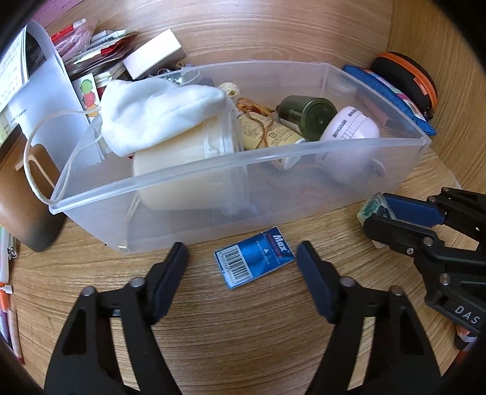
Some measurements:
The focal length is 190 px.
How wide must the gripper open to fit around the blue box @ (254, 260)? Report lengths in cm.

I'd put it at 2.6 centimeters.

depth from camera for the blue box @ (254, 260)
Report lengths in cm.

11.2 centimeters or so.

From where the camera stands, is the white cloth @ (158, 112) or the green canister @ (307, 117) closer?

The white cloth is in front.

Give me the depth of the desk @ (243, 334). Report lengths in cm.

The desk @ (243, 334) sits about 9.0 centimeters away.

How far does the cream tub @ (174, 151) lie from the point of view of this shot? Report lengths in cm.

Depth: 9.1 centimeters.

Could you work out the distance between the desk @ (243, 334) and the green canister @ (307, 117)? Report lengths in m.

It comes to 0.164 meters.

